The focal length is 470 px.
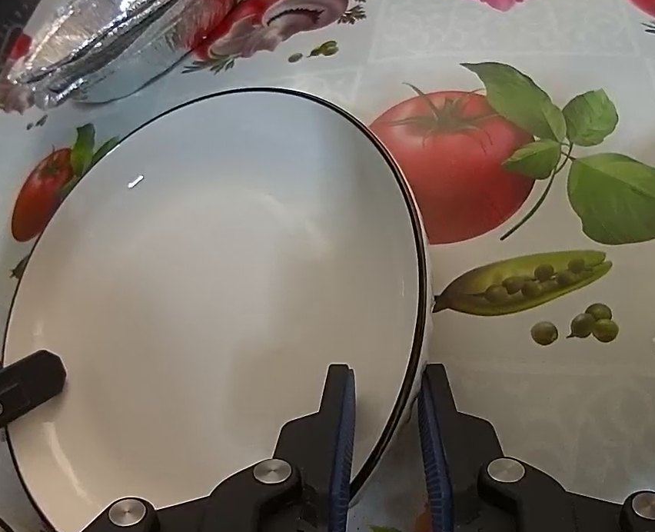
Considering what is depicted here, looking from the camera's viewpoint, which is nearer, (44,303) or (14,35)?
(44,303)

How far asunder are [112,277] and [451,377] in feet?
0.472

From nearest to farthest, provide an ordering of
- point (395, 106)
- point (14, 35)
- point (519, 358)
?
point (519, 358) → point (395, 106) → point (14, 35)

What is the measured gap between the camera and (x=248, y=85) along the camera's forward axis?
22.3cm

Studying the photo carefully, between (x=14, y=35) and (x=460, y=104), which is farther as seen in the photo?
(x=14, y=35)

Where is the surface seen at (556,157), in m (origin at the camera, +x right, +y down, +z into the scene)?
(0.079, -0.038, 0.147)

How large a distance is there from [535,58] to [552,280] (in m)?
0.100

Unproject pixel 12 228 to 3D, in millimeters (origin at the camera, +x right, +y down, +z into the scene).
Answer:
(-209, -23, 262)

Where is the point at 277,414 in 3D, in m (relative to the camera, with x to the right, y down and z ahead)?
(-0.016, 0.046, 0.142)

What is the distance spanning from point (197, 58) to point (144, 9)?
2.35 inches

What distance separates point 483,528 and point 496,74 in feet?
0.546

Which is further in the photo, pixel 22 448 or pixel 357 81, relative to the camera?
pixel 357 81

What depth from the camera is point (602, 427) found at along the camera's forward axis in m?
0.108

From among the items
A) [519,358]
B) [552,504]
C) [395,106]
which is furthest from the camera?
[395,106]

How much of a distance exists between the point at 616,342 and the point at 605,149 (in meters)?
0.070

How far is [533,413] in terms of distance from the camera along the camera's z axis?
0.386 feet

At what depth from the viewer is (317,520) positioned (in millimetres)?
70

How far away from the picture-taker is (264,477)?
0.077 metres

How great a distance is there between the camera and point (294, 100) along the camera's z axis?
161 millimetres

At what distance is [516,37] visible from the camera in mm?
178

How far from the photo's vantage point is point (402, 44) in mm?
198

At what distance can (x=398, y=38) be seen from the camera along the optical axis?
0.201 metres

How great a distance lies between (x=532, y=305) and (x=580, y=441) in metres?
0.043
